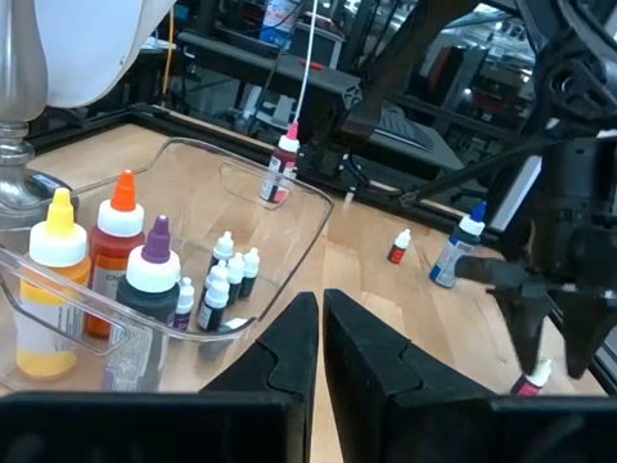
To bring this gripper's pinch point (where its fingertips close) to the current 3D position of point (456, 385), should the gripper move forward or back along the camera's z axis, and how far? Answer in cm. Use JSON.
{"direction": "back", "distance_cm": 4.9}

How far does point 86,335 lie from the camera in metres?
0.208

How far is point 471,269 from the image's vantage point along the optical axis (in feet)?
1.213

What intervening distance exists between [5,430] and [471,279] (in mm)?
379

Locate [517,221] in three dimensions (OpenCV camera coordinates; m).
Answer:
(0.383, -0.018, 0.787)

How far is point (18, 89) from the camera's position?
0.966 feet

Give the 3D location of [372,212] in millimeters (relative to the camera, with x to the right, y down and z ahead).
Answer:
(111, -33, 745)

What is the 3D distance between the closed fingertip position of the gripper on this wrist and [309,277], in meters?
0.365

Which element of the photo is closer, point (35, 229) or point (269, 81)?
point (35, 229)

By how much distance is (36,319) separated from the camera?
7.93 inches

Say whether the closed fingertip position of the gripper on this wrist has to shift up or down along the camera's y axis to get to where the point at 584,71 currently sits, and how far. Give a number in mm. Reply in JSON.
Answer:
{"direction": "up", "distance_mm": 150}

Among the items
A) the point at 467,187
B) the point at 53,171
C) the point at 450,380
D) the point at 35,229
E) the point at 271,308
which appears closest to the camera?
the point at 450,380

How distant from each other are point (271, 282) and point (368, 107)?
1.184ft

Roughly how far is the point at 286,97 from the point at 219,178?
38.4 cm

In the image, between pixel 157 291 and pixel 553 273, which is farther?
pixel 553 273

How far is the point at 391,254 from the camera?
59.6cm

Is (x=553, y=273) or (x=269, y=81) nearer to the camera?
(x=553, y=273)

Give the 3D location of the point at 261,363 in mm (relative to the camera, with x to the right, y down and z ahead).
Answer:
(-8, 21, 66)

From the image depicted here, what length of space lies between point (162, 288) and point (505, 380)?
0.366 meters

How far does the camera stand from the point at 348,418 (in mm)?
79

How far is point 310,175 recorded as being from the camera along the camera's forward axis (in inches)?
29.35

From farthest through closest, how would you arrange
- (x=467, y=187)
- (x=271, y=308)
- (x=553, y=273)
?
(x=467, y=187) → (x=271, y=308) → (x=553, y=273)

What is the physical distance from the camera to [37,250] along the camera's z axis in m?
0.201

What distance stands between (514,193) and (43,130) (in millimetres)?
797

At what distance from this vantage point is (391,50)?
23.65 inches

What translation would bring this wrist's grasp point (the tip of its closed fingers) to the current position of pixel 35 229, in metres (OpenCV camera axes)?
(-0.144, -0.021, 0.095)

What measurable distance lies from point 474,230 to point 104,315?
471 millimetres
